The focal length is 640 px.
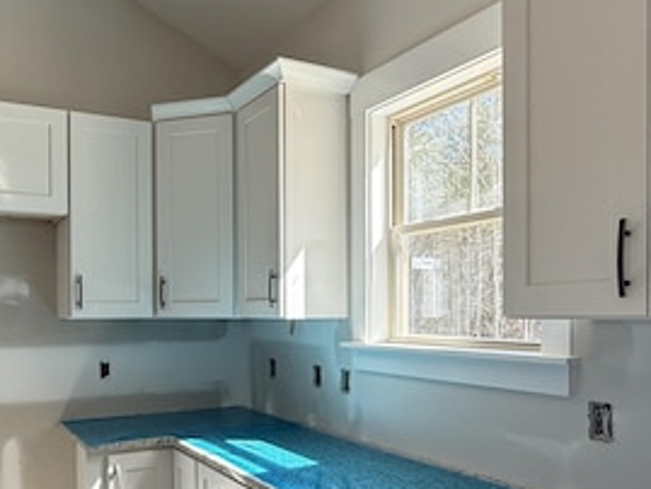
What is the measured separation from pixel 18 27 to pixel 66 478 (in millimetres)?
2146

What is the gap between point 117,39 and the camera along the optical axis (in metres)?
3.22

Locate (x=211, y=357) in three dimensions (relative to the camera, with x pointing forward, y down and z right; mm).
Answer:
(3309, 615, -623)

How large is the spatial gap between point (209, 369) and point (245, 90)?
1449mm

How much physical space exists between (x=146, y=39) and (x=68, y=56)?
0.41 m

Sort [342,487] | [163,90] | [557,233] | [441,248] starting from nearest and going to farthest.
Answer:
[557,233] → [342,487] → [441,248] → [163,90]

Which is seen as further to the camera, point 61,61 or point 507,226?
point 61,61

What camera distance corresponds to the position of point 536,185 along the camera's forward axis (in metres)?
1.47

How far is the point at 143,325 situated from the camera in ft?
10.3

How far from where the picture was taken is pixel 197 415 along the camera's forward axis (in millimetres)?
3094

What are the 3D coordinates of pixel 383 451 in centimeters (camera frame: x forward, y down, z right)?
(233, 78, 20)

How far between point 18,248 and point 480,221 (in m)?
2.06

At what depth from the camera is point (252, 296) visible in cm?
260

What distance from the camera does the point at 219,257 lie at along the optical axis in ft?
9.09

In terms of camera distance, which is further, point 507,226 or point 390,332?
point 390,332

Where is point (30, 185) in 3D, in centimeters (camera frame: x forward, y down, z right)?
(264, -24, -127)

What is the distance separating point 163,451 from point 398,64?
5.75 feet

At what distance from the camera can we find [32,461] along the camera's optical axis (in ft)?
9.12

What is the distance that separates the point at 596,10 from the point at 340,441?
68.8 inches

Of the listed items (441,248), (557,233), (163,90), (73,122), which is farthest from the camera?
(163,90)

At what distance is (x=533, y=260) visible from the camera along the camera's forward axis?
4.80 ft

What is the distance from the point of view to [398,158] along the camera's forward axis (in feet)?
8.20

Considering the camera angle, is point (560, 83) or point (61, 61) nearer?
point (560, 83)
